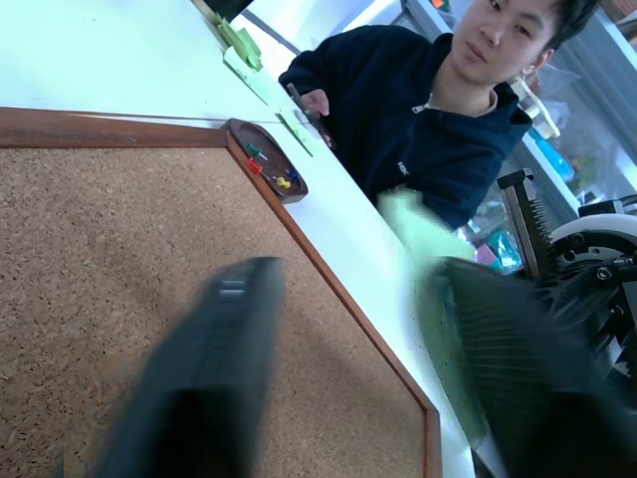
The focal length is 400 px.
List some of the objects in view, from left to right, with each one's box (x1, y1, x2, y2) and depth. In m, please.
- cork board: [0, 148, 435, 478], 0.156 m
- green paper: [213, 16, 263, 72], 0.546 m
- brown wooden tray: [222, 119, 309, 203], 0.376 m
- green paper: [278, 110, 317, 156], 0.605 m

